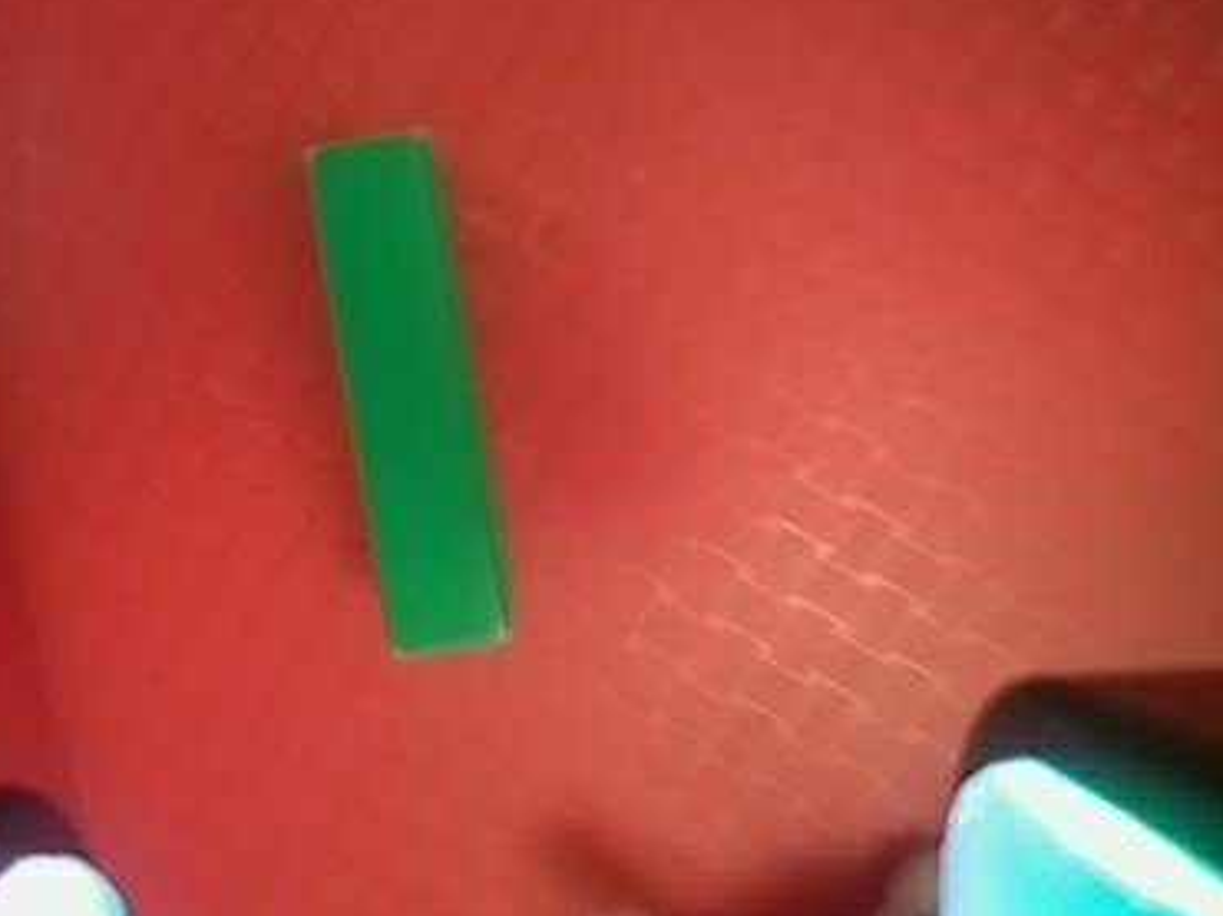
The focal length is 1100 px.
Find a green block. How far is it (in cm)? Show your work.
Pixel: (381, 226)
Edges: (367, 138), (454, 647)
Apparent size = √((454 − 367)² + (647 − 138)²) = 516 px
True size ≈ 6.1 cm
Distance = focal length × true size / apparent size = 1100 × 6.1 / 516 = 13.0 cm
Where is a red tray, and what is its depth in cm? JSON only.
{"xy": [1023, 71], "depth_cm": 15.5}
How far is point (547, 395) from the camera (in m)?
0.16
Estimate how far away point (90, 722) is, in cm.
15.6
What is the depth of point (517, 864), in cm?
15.9
